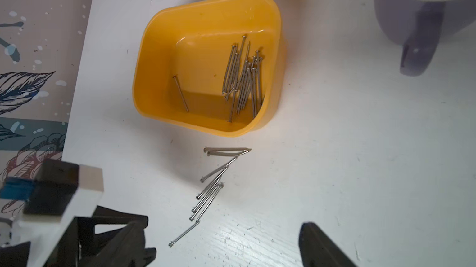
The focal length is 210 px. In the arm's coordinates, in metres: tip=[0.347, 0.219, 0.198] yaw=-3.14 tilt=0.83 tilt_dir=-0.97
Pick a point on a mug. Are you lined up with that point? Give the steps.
Mug: at (428, 10)
Going straight down, the gripper lands at: (303, 187)
Gap right in the image: about 0.106 m
Gap up in the image: about 0.124 m
Image right, in the arm's axes = (cos(yaw), sin(yaw)) = (cos(-3.14), sin(-3.14)) = (-1.000, -0.002)
Image up, in the arm's axes = (-sin(yaw), cos(yaw)) = (0.002, -1.000)
Move = gap right * image right + gap up * image up = 0.106 * (-1.000, -0.002) + 0.124 * (0.002, -1.000) = (-0.106, -0.124) m
Goal = tip + move = (0.347, 0.219) + (-0.106, -0.124) = (0.241, 0.095) m
Distance to move = sqrt((-0.106)^2 + (-0.124)^2) = 0.163 m
Lined up (within 0.02 m)? 0.163 >= 0.02, so no
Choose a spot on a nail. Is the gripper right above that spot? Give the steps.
Nail: at (196, 223)
Going straight down, the gripper lands at: (303, 187)
Gap right in the image: about -0.163 m
Gap up in the image: about -0.062 m
Image right, in the arm's axes = (cos(yaw), sin(yaw)) = (cos(-3.14), sin(-3.14)) = (-1.000, -0.002)
Image up, in the arm's axes = (-sin(yaw), cos(yaw)) = (0.002, -1.000)
Move = gap right * image right + gap up * image up = -0.163 * (-1.000, -0.002) + (-0.062) * (0.002, -1.000) = (0.163, 0.062) m
Goal = tip + move = (0.347, 0.219) + (0.163, 0.062) = (0.510, 0.281) m
Distance to move = sqrt(0.163^2 + 0.062^2) = 0.174 m
Lined up (within 0.02 m)? 0.174 >= 0.02, so no
